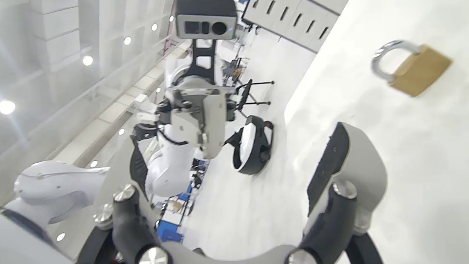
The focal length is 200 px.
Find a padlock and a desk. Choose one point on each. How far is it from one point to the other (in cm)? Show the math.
Padlock: at (413, 69), depth ≈ 17.4 cm
Desk: at (434, 176), depth ≈ 14.9 cm
Gap across the image ≈ 9.0 cm
Depth gap = 17.4 − 14.9 = 2.5 cm
Distance = √(gap across the image² + depth gap²) = √(9.0² + 2.5²) = 9.3 cm
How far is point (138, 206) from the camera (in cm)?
7.9
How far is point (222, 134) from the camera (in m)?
0.188
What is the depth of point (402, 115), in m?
0.198
